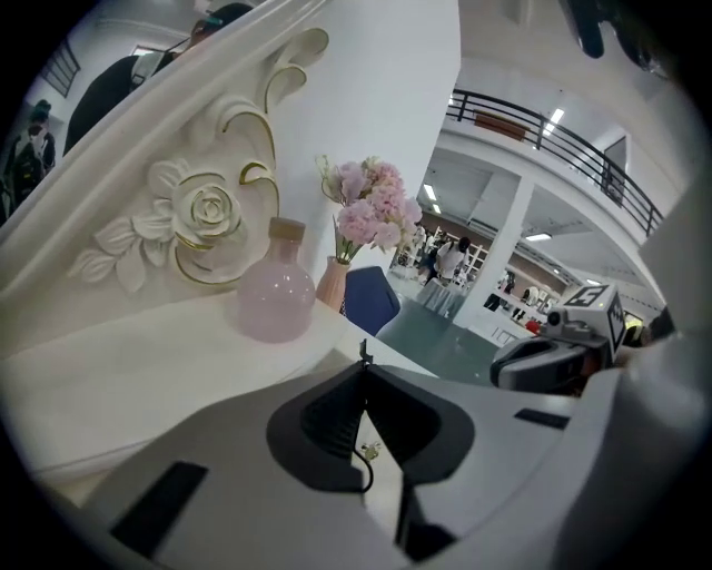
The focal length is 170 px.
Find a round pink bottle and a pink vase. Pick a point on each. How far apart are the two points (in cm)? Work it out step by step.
Round pink bottle: pixel (275, 292), depth ≈ 13.5 cm
Pink vase: pixel (332, 284), depth ≈ 30.1 cm
Gap across the image ≈ 2.3 cm
Depth gap = 30.1 − 13.5 = 16.6 cm
Total distance = √(gap across the image² + depth gap²) = √(2.3² + 16.6²) = 16.8 cm
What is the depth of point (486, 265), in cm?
201.9
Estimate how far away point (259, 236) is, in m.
0.168
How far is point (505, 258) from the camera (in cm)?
186.2
